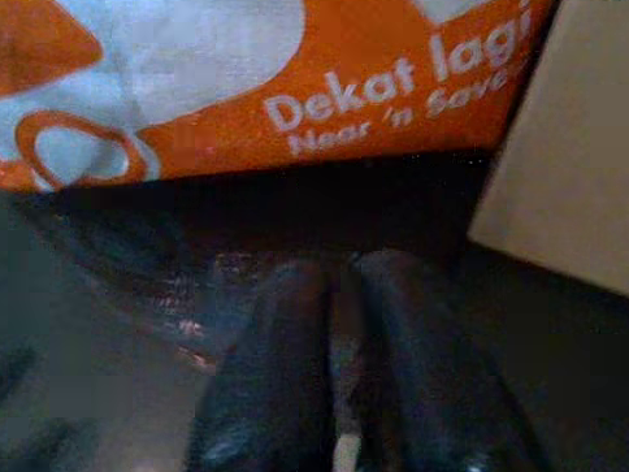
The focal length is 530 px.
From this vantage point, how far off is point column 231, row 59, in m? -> 0.173
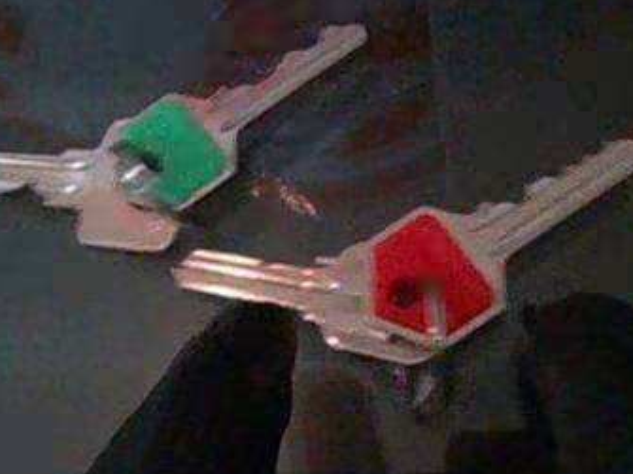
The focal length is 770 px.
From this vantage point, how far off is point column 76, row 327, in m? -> 0.137
